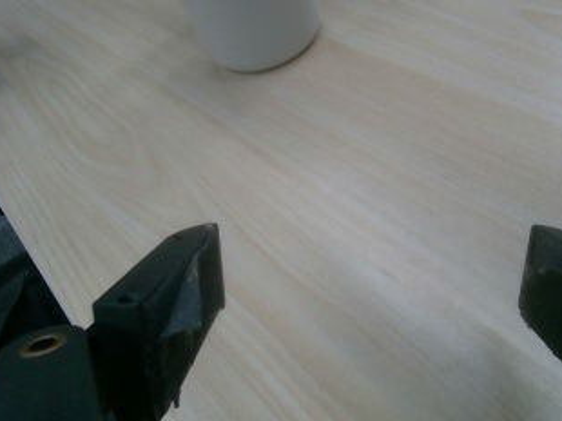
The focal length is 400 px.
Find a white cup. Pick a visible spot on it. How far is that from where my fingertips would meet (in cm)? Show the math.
Where the fingertips would meet: at (365, 240), depth ≈ 11.2 cm
White cup: at (256, 31), depth ≈ 20.1 cm
Forward = object depth - fingertip depth = 20.1 - 11.2 = 8.9 cm
Right of the fingertips ≈ -4.9 cm
Down from the fingertips ≈ -10.1 cm
Straight-line distance = √(forward² + right² + down²) = √(8.9² + (-4.9)² + (-10.1)²) = 14.3 cm
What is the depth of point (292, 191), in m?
0.175
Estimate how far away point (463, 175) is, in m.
0.160
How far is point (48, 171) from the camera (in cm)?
22.1
